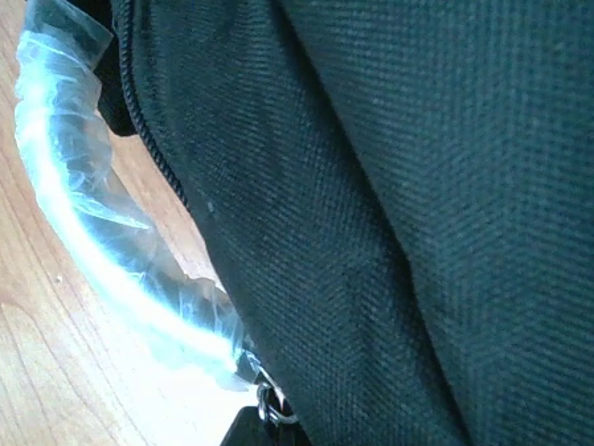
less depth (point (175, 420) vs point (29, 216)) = point (175, 420)
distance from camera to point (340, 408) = 74 mm
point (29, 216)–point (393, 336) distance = 169 mm
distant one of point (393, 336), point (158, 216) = point (158, 216)
